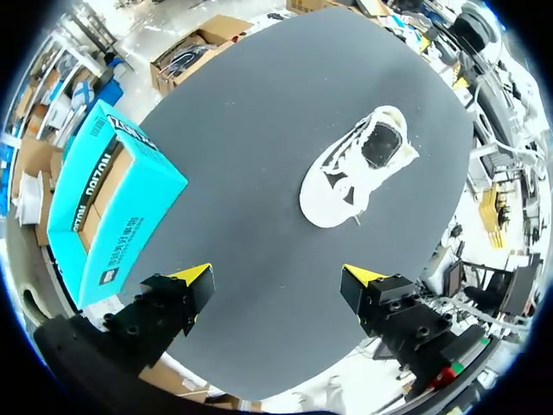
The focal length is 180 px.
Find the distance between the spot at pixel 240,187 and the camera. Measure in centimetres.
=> 29.4 centimetres
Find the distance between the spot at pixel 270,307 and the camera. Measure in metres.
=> 0.280 metres
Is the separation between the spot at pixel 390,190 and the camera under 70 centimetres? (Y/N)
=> Y
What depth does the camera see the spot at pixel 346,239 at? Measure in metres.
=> 0.289 metres
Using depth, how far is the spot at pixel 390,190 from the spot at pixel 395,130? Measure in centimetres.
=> 12.7 centimetres
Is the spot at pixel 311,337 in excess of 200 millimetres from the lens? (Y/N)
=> Y
